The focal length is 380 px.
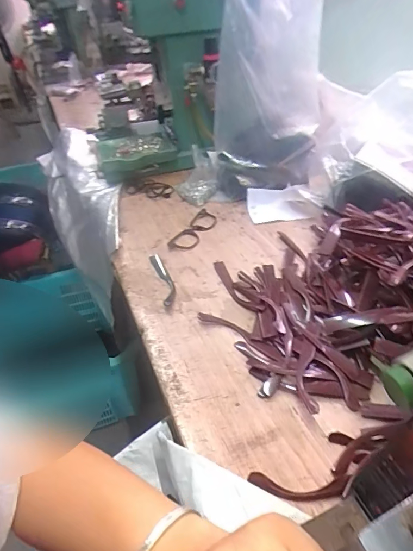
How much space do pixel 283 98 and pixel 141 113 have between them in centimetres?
63.0

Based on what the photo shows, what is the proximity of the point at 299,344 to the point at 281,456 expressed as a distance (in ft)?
0.489

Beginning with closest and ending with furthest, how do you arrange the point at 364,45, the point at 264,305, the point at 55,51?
1. the point at 264,305
2. the point at 364,45
3. the point at 55,51

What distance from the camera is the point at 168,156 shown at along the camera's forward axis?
958mm

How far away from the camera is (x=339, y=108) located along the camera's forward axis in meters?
0.940

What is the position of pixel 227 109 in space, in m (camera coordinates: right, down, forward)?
(0.049, -0.380, 0.868)

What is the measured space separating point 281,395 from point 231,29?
687mm

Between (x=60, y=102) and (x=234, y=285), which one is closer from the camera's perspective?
(x=234, y=285)

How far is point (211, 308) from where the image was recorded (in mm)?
595

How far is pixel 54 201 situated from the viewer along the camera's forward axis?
1.283m

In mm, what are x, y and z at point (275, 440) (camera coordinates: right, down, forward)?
(78, 186, 427)

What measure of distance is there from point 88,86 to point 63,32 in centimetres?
76.0

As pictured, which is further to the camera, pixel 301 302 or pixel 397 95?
pixel 397 95

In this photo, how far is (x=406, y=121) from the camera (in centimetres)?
72.4

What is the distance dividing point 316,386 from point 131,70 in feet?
6.181

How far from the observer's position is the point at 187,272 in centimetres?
67.0

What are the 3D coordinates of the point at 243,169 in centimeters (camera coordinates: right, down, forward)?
(8.1, -23.0, 82.1)

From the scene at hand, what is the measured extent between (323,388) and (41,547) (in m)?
0.332

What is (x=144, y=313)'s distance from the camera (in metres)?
0.598

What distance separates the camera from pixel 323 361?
0.487 meters

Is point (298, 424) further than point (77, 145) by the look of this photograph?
No

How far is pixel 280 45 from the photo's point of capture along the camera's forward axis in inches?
31.38

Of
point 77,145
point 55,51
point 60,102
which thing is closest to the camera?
point 77,145
